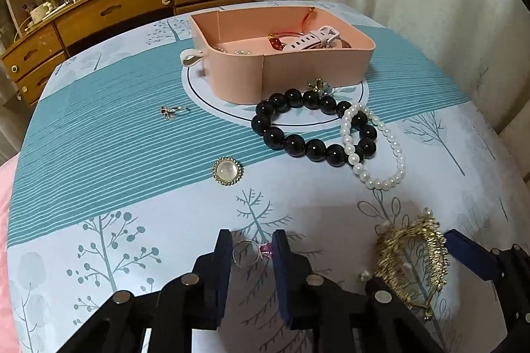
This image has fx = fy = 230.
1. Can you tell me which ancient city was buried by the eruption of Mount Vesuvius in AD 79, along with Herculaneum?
Pompeii
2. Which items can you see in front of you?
An open box, beaded bracelets, a ring, a round ornament and other jewellery
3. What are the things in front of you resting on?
A table with a tree-patterned cloth
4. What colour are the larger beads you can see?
Black
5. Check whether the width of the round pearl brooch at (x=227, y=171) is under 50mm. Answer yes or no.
Yes.
